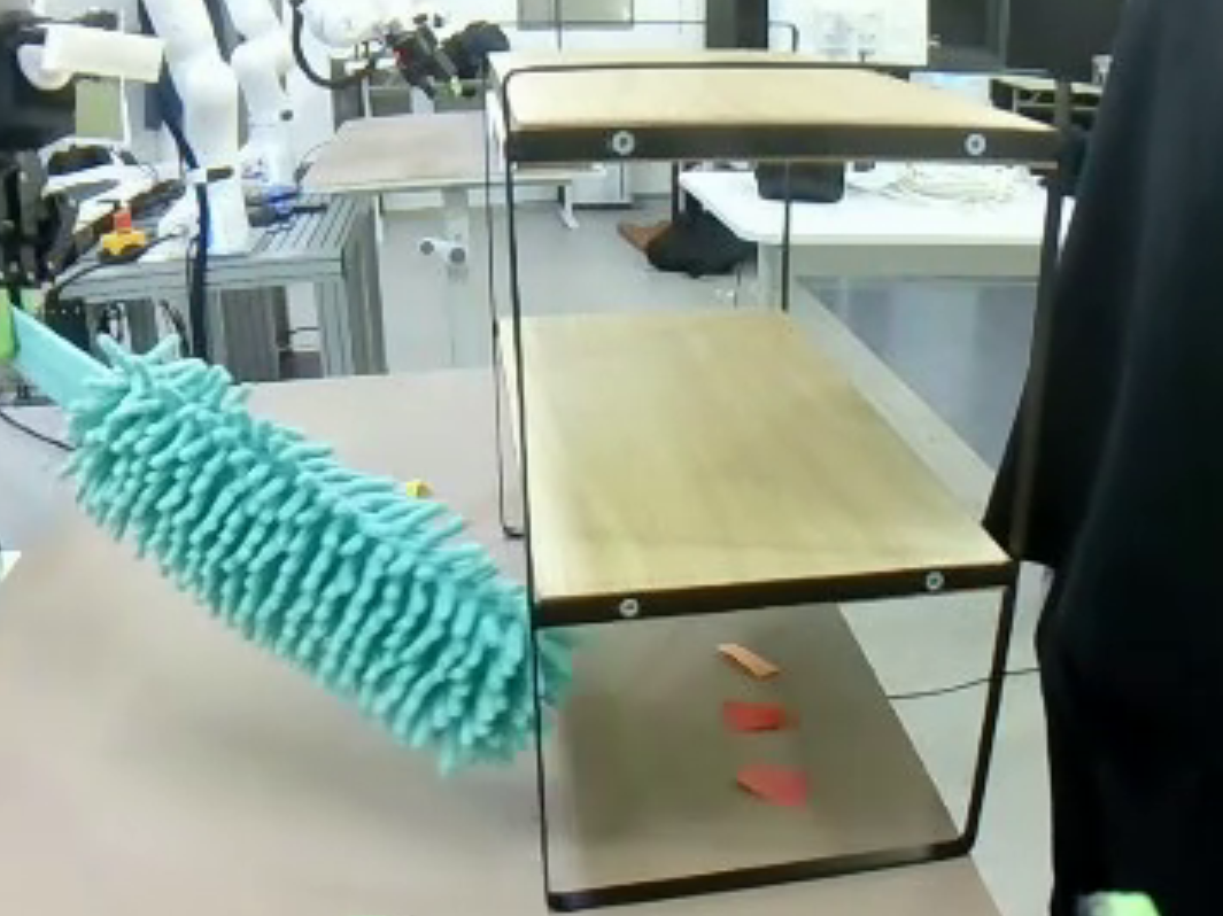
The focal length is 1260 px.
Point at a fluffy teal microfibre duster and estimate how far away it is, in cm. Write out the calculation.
Pixel: (342, 573)
Endpoints: (216, 611), (326, 448)
Apparent size = sqrt((326 - 216)^2 + (611 - 448)^2) = 197 px
Actual size: about 9.1 cm
Depth = focal length * actual size / apparent size = 1260 * 9.1 / 197 = 58.2 cm
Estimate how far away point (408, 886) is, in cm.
56.6
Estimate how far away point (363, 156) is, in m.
2.858
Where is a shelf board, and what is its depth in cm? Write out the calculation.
Pixel: (707, 463)
Endpoints: (530, 472), (911, 448)
Apparent size = sqrt((911 - 530)^2 + (472 - 448)^2) = 382 px
Actual size: about 18.8 cm
Depth = focal length * actual size / apparent size = 1260 * 18.8 / 382 = 62.0 cm
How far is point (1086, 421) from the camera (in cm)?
74.5
